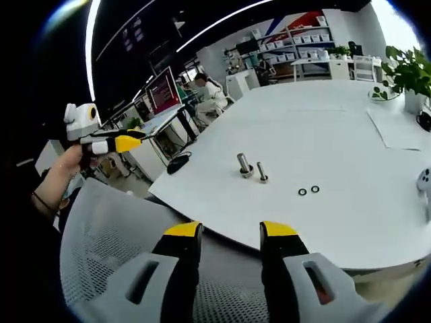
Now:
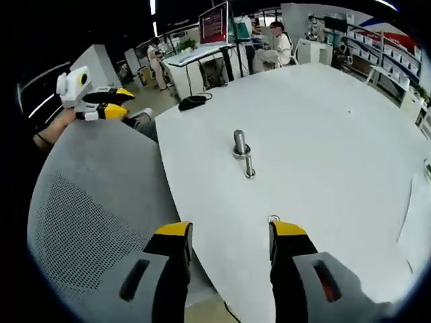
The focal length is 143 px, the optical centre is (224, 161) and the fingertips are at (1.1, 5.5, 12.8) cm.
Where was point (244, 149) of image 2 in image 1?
[249, 168]
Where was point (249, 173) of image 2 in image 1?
[264, 179]
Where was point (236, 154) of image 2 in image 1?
[244, 173]
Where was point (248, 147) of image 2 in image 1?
[250, 166]
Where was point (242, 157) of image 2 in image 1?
[249, 173]
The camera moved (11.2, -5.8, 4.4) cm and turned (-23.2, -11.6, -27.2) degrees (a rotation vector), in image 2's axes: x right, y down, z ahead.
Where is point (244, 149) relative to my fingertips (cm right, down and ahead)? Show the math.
Match in image 1: (249, 168)
Lens distortion: small
Without the rotation = (249, 168) rotated by (23.2, 11.6, 27.2) degrees = (289, 128)
Parallax in x = 289 − 244 = 45 px
Pixels from centre = 289 − 224 = 65 px
Depth = (focal length × move right − pixels from centre × move ahead) / parallax = (143 × 11.2 − 65 × 4.4) / 45 = (1601.6 − 286) / 45 = 1315.6 / 45 = 29.2 cm
Right of the camera = (x − centre x) × depth / focal length = (244 − 224) × 29.2 / 143 = 4.1 cm
Down from the camera = (y − centre y) × depth / focal length = (149 − 161) × 29.2 / 143 = -2.5 cm
Offset = (right, down, depth) − fingertips = (4.1, -2.5, 29.2) − (1.1, 5.5, 12.8) = (3.0, -8.0, 16.4) cm
Between the fingers? no
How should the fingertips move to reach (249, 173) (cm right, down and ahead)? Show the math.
Match in image 1: (264, 179)
Lens distortion: small
Without the rotation = (264, 179) rotated by (23.2, 11.6, 27.2) degrees = (297, 147)
Parallax in x = 297 − 249 = 48 px
Pixels from centre = 297 − 224 = 73 px
Depth = (focal length × move right − pixels from centre × move ahead) / parallax = (143 × 11.2 − 73 × 4.4) / 48 = (1601.6 − 321.2) / 48 = 1280.4 / 48 = 26.7 cm
Right of the camera ≈ 4.7 cm
Down from the camera ≈ 2.4 cm
Offset = (right, down, depth) − fingertips = (4.7, 2.4, 26.7) − (1.1, 5.5, 12.8) = (3.6, -3.1, 13.9) cm
Between the fingers? no
